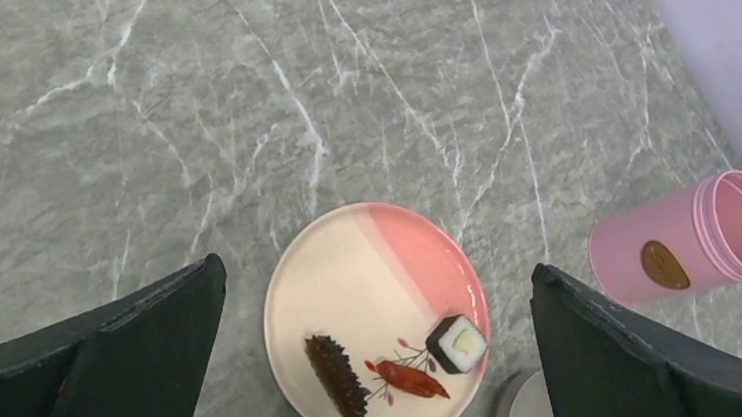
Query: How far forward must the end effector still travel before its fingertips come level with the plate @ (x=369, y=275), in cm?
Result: about 17.6 cm
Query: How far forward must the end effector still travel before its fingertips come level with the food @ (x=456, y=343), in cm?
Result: about 12.6 cm
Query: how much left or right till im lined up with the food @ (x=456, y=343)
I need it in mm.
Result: 55 mm right
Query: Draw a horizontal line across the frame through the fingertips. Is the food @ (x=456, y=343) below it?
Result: yes
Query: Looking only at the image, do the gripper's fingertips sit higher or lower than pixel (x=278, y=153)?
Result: lower
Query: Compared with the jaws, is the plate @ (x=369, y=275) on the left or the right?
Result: left
